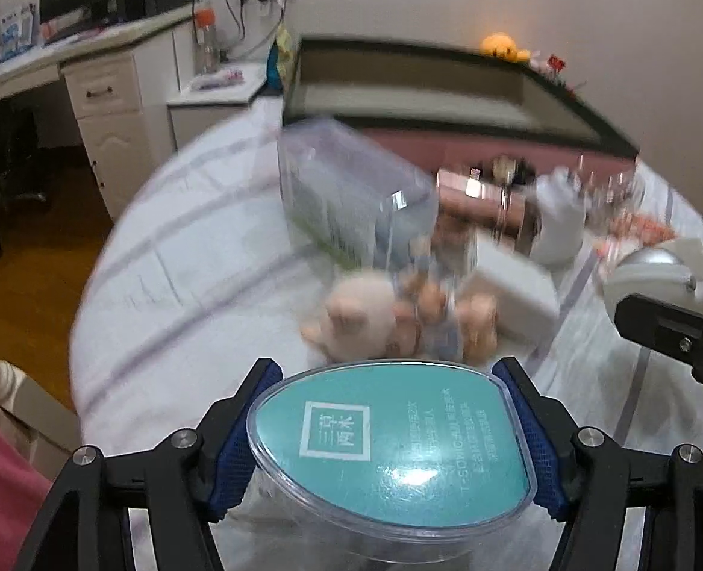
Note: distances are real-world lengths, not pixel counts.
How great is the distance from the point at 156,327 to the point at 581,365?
0.699ft

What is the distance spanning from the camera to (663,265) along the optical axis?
11.6 cm

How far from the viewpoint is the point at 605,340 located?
173mm

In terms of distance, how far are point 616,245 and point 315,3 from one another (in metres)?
1.379

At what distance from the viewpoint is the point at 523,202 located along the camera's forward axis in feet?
0.618

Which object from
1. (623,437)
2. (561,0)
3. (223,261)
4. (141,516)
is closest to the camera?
(141,516)

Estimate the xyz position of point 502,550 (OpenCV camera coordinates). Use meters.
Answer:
(0.054, 0.102, 0.105)

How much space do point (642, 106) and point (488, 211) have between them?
5.833 ft

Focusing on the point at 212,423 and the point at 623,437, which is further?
the point at 623,437

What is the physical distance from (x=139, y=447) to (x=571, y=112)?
0.439 meters

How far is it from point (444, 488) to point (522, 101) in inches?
18.42

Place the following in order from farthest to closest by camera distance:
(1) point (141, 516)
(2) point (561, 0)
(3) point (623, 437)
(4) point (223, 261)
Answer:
(2) point (561, 0) > (4) point (223, 261) > (3) point (623, 437) > (1) point (141, 516)

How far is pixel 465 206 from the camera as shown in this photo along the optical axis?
19.0 cm

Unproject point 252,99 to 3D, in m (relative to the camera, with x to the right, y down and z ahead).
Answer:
(-0.333, -0.599, 1.072)

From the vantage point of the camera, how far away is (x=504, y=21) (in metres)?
1.055

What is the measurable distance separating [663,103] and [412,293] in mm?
1936

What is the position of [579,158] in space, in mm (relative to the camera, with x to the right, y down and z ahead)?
(170, -94, 228)

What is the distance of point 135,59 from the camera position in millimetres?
786

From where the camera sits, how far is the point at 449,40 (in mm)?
1148

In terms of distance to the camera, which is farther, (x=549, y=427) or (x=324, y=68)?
(x=324, y=68)

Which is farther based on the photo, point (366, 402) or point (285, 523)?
point (285, 523)

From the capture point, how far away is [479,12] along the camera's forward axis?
3.418 feet

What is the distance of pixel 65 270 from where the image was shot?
3.542 ft
